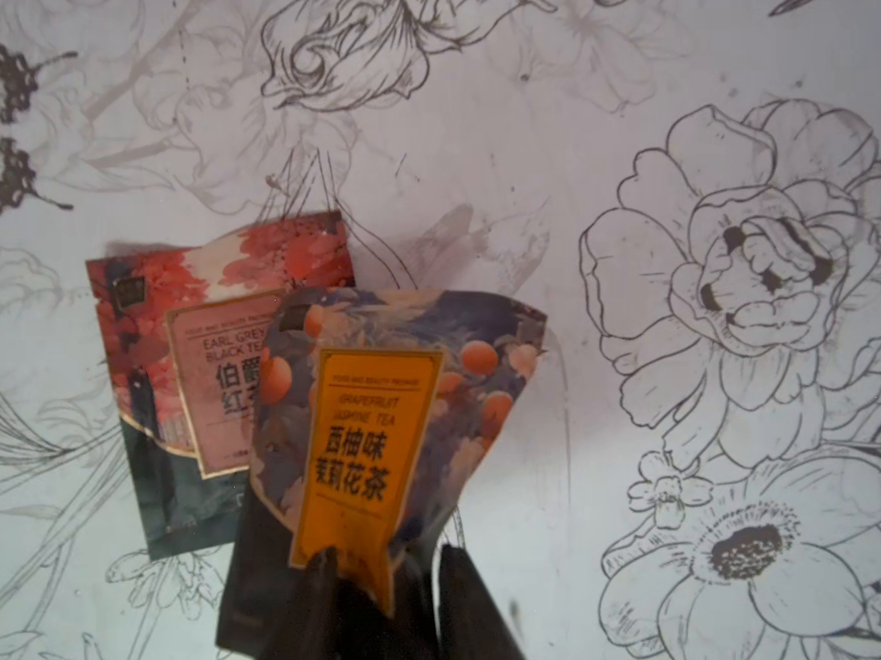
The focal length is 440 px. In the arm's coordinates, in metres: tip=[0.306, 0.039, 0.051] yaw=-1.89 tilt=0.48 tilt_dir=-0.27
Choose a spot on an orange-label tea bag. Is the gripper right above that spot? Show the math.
Orange-label tea bag: at (375, 387)
Going straight down, the gripper lands at: (391, 577)
Gap right in the picture ~ -0.004 m
Gap up in the picture ~ 0.038 m
Picture right, in the arm's axes = (cos(yaw), sin(yaw)) = (cos(-1.89), sin(-1.89)) = (-0.314, -0.949)
Picture up, in the arm's axes = (-sin(yaw), cos(yaw)) = (0.949, -0.314)
Move = gap right * picture right + gap up * picture up = -0.004 * (-0.314, -0.949) + 0.038 * (0.949, -0.314) = (0.037, -0.008) m
New position = tip + move = (0.306, 0.039) + (0.037, -0.008) = (0.343, 0.031) m
Length of the move = sqrt(0.037**2 + (-0.008)**2) = 0.038 m
Lined up (within 0.02 m)? 0.038 >= 0.02, so no
